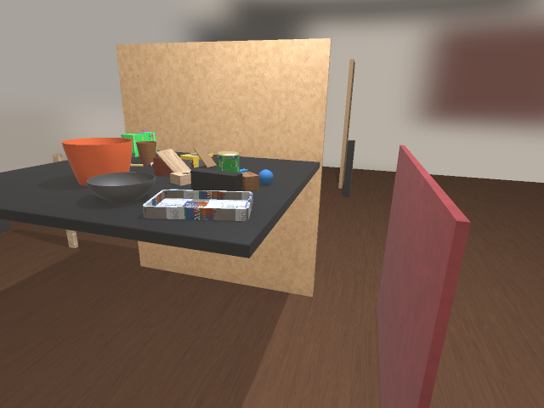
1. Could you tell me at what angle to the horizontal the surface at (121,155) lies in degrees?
79
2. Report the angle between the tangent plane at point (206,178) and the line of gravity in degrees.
0
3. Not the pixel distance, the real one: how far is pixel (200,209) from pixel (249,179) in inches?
11.3
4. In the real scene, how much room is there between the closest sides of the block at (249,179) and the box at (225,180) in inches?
1.1
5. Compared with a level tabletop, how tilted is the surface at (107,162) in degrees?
78
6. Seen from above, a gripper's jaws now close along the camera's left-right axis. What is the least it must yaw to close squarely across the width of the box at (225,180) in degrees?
67
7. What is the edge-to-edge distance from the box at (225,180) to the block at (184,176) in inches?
2.7
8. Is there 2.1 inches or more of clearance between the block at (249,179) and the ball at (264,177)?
No
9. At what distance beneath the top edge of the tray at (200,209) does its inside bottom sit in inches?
0.9
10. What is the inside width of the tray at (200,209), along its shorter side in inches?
5.6
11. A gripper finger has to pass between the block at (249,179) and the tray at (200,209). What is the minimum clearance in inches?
4.1
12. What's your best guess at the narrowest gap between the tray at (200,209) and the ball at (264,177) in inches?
7.2
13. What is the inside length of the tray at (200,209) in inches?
9.6
